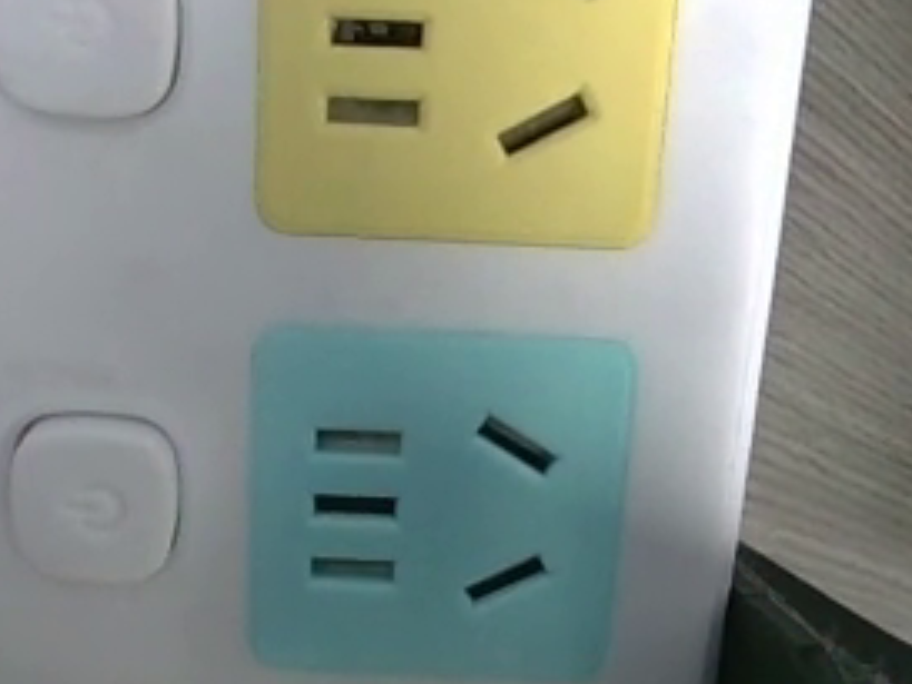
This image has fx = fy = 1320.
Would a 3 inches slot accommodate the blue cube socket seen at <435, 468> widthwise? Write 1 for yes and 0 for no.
1

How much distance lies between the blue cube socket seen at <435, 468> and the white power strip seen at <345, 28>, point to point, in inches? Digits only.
1.5

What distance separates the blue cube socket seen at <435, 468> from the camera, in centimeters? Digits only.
11.8

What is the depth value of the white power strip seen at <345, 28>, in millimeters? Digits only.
107

